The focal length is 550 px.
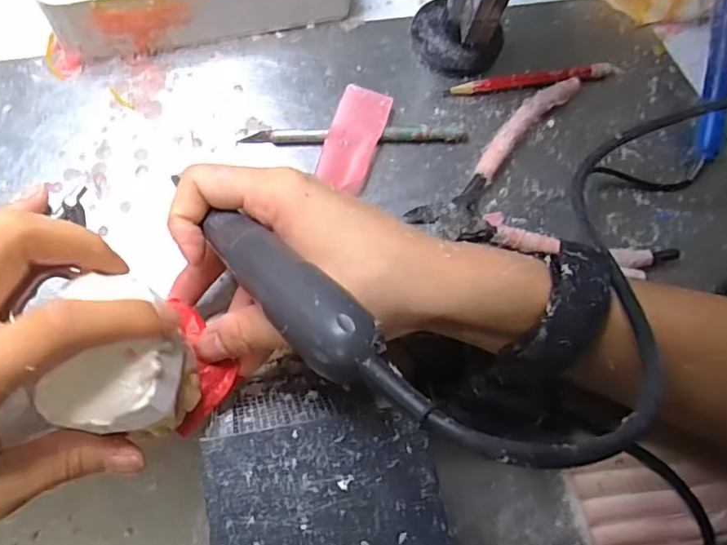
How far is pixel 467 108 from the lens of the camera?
35.7cm

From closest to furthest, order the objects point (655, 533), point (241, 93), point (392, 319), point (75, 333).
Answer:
point (75, 333), point (392, 319), point (655, 533), point (241, 93)

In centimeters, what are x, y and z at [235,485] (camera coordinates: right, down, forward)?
(-4.6, 7.5, 19.4)

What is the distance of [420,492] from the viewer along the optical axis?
0.203 m

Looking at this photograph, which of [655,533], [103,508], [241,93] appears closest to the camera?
[103,508]

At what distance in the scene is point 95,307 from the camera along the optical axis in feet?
0.572

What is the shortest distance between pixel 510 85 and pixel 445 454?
230mm

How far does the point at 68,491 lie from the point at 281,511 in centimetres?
13.4

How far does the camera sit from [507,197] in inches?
13.45

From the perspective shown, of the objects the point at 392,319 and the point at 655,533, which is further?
the point at 655,533

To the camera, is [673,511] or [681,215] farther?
[681,215]

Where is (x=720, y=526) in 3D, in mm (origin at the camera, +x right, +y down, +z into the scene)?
(177, 127, 306)

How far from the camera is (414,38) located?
1.190 feet

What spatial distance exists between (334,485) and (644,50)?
0.363 m

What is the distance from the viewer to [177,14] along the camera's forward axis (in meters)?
0.315

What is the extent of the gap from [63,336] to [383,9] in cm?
30.7

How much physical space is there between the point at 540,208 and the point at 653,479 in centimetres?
15.3

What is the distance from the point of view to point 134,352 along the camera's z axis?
19.3 cm

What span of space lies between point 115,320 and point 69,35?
22.3 cm

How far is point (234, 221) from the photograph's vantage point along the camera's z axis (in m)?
0.232

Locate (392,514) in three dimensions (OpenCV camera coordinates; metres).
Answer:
(0.009, 0.084, 0.200)

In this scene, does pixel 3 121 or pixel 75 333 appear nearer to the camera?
pixel 75 333

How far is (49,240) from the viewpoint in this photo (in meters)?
0.183
